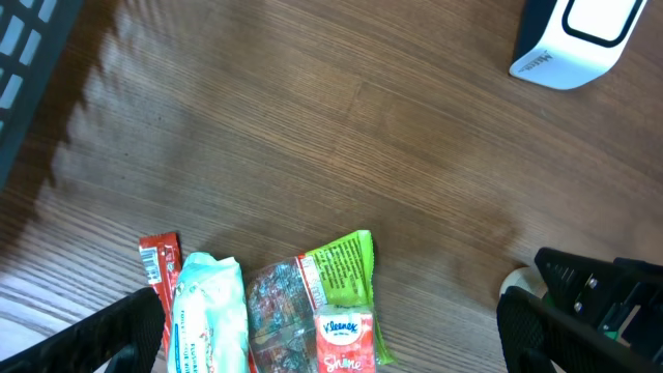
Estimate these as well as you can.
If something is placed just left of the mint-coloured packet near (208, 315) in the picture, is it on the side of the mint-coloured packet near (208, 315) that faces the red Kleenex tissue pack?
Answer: No
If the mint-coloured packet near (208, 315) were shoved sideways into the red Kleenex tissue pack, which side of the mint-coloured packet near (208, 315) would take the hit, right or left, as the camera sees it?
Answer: Right
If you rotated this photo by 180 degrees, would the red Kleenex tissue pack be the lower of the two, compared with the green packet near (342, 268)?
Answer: No
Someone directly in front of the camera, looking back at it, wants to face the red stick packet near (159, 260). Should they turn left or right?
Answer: Right
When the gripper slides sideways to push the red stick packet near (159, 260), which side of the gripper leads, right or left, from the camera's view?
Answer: Left
